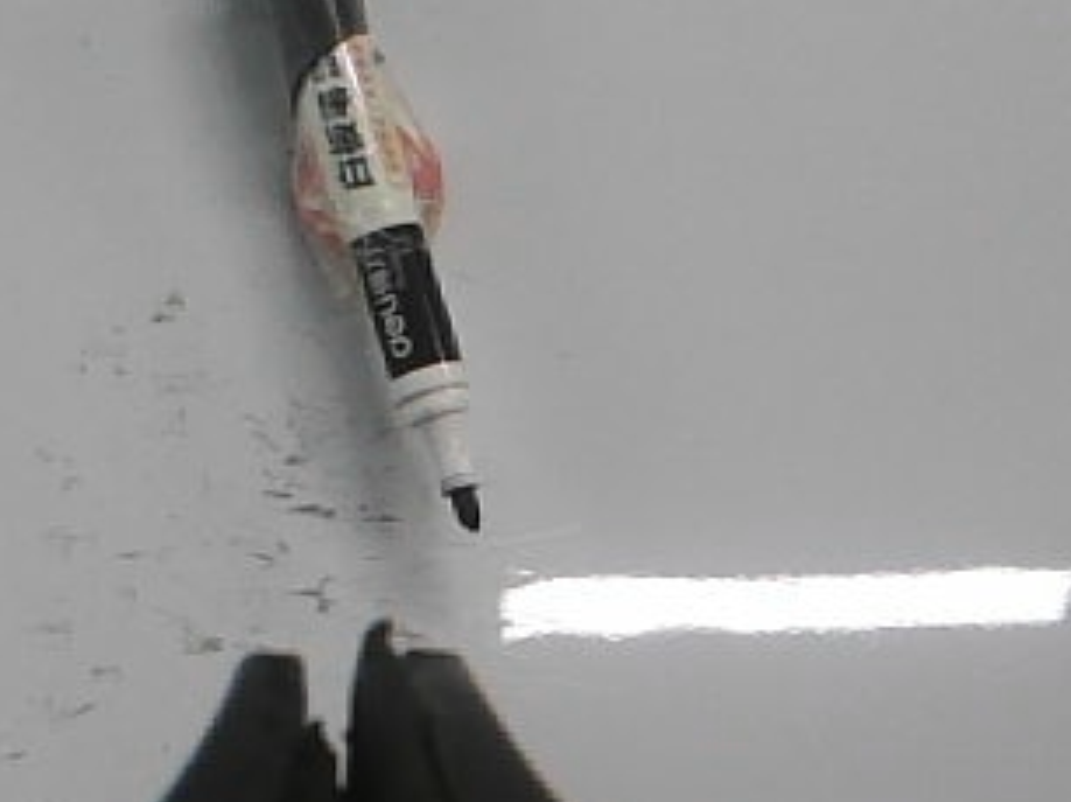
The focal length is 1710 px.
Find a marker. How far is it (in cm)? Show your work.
Position in the image: (369, 166)
Endpoints: (298, 208), (437, 174)
Size in the image = sqrt((437 - 298)^2 + (208 - 174)^2) = 143 px
Physical size ≈ 2.8 cm
Distance from the camera = focal length * physical size / size in the image = 1710 * 2.8 / 143 = 33.5 cm
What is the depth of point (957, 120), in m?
0.349
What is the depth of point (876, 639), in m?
0.330
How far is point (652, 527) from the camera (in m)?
0.335
